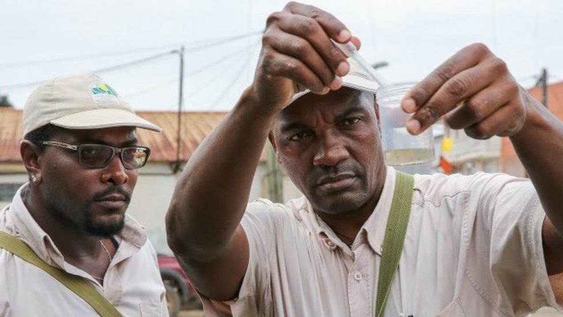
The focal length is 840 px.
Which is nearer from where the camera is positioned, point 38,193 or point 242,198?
point 242,198

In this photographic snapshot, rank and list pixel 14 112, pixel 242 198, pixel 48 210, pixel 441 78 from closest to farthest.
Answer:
pixel 441 78, pixel 242 198, pixel 48 210, pixel 14 112

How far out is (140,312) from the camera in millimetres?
3705

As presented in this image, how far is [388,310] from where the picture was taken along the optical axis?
2.43 metres

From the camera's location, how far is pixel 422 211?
2.57 metres

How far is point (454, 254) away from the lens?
247cm

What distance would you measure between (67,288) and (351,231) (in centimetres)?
133

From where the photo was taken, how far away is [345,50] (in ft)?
6.84

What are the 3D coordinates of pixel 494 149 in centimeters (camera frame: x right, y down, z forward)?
(804, -35, 3180)

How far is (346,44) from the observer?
2.06 meters

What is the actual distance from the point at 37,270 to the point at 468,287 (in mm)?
1773

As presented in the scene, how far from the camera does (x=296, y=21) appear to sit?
1945 millimetres

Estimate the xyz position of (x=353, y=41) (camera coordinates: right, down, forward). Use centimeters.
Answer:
(19, -30, 219)

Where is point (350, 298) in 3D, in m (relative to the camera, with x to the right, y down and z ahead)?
(0.20, 0.41, 2.46)

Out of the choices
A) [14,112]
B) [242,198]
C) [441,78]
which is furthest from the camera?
[14,112]

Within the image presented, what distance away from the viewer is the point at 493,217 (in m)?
2.37

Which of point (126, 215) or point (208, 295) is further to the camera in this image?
point (126, 215)

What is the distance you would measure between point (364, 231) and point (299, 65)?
0.84 metres

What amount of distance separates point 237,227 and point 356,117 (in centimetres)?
51

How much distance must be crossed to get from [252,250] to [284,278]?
13 cm

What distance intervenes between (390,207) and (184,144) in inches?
958

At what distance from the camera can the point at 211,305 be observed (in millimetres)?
2604

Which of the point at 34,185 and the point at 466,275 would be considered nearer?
the point at 466,275
